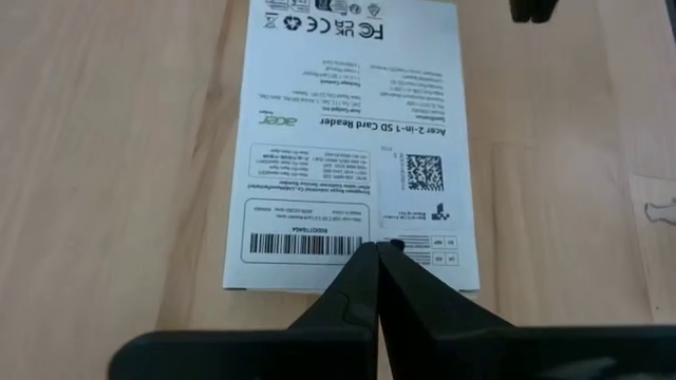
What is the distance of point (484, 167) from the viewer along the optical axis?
135 mm

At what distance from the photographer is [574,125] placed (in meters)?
0.147

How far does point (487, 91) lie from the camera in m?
0.145

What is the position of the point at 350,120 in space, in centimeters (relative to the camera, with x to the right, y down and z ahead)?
(0.4, -2.8, 13.4)

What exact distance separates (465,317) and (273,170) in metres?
0.084

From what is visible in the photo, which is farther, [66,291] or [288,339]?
[66,291]

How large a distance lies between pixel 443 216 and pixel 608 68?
115 mm

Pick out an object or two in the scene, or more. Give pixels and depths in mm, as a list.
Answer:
- flat white printed packet [354,148]: 131 mm

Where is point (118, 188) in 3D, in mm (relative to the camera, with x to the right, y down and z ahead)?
(-74, -2, 113)

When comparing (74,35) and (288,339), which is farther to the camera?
(74,35)

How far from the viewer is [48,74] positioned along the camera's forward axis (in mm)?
120

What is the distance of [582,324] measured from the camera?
0.125 m

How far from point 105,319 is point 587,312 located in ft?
0.545

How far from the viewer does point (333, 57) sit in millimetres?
139

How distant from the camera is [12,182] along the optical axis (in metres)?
0.109

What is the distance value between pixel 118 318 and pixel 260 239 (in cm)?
4.8

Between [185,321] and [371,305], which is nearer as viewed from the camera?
[371,305]

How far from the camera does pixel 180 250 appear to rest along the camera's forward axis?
0.111 metres
